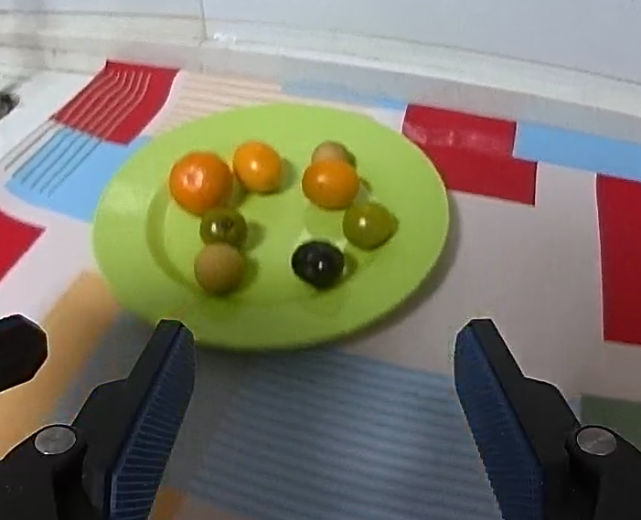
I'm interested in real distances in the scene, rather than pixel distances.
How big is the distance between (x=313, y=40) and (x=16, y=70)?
1.146 ft

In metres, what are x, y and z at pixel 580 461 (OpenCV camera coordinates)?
(0.038, 0.031, 0.075)

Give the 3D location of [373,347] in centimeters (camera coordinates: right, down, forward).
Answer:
(2.7, 4.6, 28.9)

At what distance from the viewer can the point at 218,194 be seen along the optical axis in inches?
13.25

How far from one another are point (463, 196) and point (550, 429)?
0.980ft

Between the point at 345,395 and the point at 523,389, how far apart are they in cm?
18.2

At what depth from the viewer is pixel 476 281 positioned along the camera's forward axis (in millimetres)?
317

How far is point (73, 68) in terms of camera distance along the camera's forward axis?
0.516m

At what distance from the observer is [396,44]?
1.343 feet

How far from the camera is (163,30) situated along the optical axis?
0.467 metres

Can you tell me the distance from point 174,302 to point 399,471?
14.4 cm

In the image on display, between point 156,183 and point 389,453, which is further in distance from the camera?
point 156,183

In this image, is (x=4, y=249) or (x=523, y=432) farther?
(x=4, y=249)

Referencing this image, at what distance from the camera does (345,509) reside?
230mm

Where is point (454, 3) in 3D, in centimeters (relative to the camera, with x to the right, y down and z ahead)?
(9.9, -18.4, 37.0)

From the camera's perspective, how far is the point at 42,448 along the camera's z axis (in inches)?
3.03

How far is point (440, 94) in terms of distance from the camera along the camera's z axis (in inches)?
16.09

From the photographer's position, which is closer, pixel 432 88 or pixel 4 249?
pixel 4 249

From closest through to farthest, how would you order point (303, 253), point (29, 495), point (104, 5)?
1. point (29, 495)
2. point (303, 253)
3. point (104, 5)

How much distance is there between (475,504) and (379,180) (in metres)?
0.213

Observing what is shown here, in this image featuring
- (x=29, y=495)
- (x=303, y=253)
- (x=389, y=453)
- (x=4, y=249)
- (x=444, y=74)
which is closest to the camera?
(x=29, y=495)

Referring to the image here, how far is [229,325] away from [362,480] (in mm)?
102

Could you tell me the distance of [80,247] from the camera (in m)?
0.343
